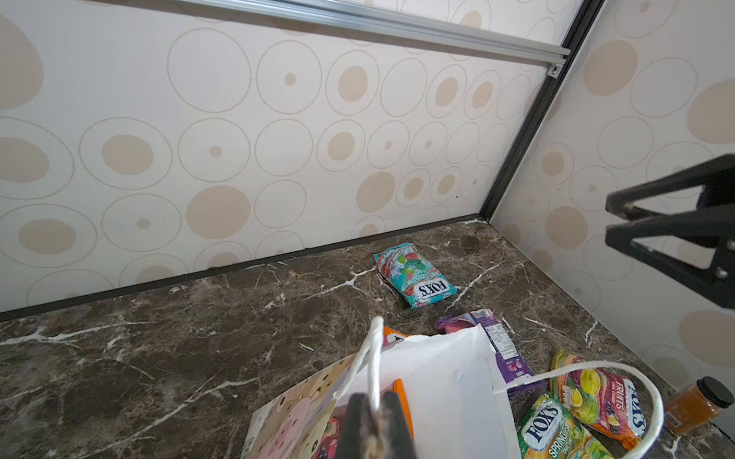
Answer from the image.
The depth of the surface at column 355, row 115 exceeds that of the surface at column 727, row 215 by 41 centimetres.
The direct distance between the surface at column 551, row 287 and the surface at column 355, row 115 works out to 61 centimetres.
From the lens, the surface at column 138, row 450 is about 38 centimetres away.
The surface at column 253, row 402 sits 45 centimetres from the camera.
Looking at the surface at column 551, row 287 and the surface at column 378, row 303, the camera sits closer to the surface at column 378, row 303.
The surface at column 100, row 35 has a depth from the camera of 37 centimetres.
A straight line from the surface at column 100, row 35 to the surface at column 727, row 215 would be 58 centimetres long.
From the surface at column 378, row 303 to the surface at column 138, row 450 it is 39 centimetres.
